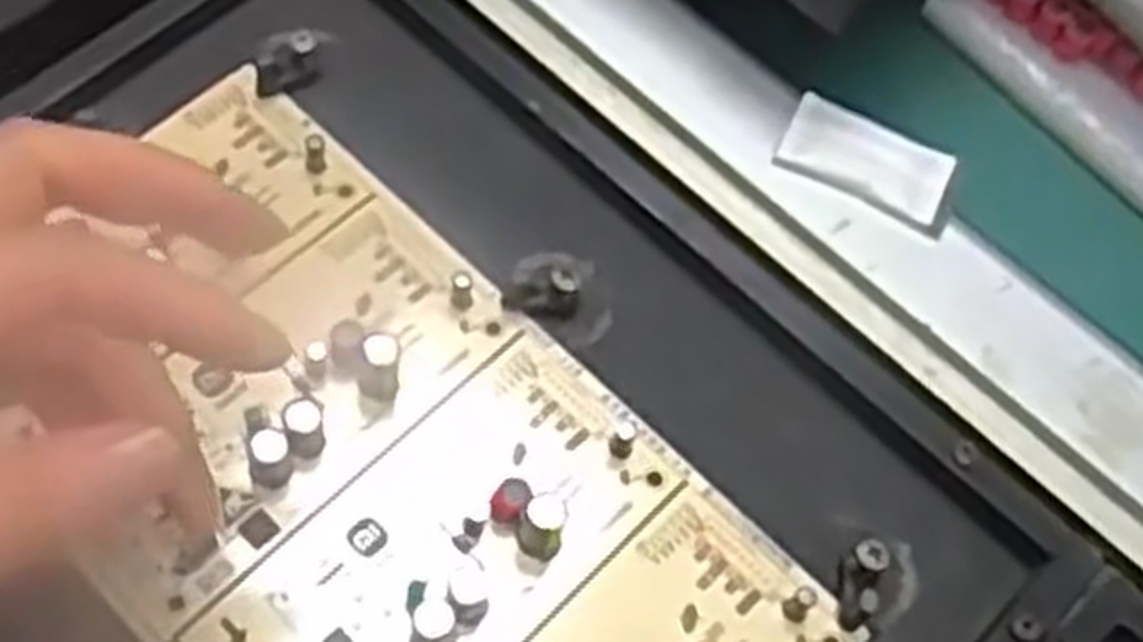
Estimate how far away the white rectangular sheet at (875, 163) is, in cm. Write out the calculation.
Edges: (786, 125), (948, 199)
Physical size ≈ 4.9 cm
Size in pixels = sqrt((948 - 786)^2 + (199 - 125)^2) = 178 px
Focal length ≈ 1400 px
Depth = focal length * physical size / size in pixels = 1400 * 4.9 / 178 = 38.5 cm
